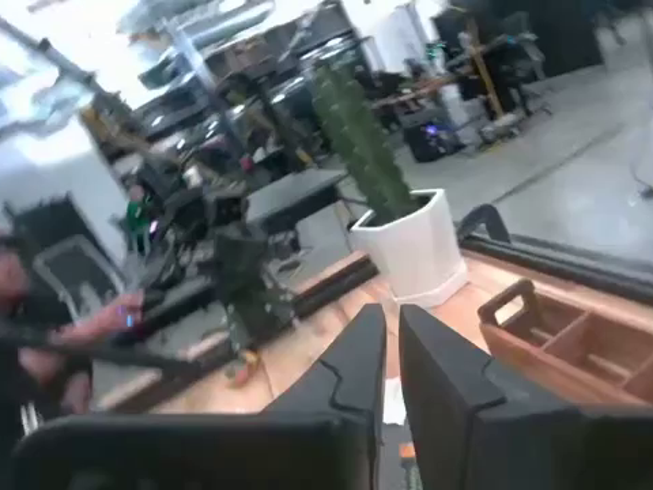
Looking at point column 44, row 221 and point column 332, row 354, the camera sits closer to point column 332, row 354.
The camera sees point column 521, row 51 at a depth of 16.5 feet.
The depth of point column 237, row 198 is 2.2 feet.
